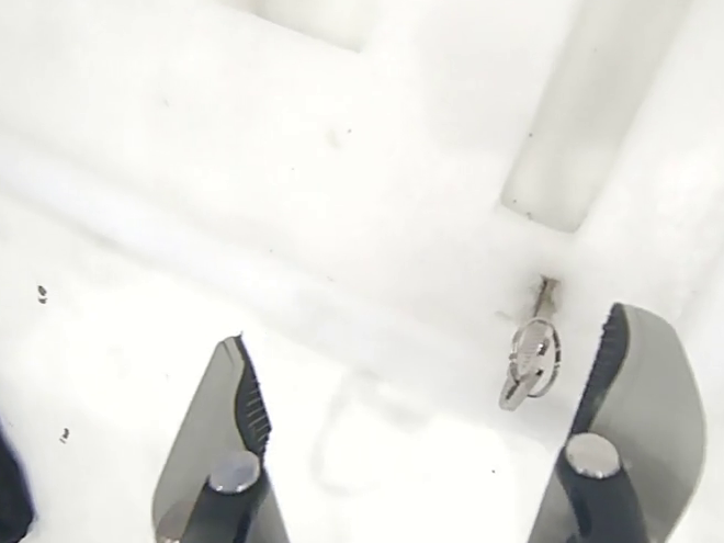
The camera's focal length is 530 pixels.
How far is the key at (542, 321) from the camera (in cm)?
15.0
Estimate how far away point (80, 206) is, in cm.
17.4
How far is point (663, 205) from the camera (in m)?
0.127
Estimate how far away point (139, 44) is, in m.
0.155
